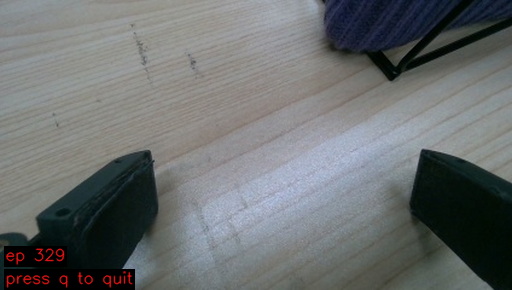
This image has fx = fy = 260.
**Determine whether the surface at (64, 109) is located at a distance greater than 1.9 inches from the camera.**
Yes.

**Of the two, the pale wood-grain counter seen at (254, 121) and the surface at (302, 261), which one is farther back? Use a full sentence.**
Comparing the pale wood-grain counter seen at (254, 121) with the surface at (302, 261), the object at greater depth is the pale wood-grain counter seen at (254, 121).

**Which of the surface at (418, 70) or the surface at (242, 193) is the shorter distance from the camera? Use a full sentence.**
Between the surface at (418, 70) and the surface at (242, 193), the one that comes first in depth is the surface at (242, 193).

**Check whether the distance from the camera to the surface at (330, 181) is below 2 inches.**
No.

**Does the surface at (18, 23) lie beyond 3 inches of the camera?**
Yes.

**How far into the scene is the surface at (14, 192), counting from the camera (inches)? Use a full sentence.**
The range from the camera to the surface at (14, 192) is 4.0 inches.

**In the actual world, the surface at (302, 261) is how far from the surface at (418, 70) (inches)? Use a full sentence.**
The 3D distance between the surface at (302, 261) and the surface at (418, 70) comes to 4.0 inches.

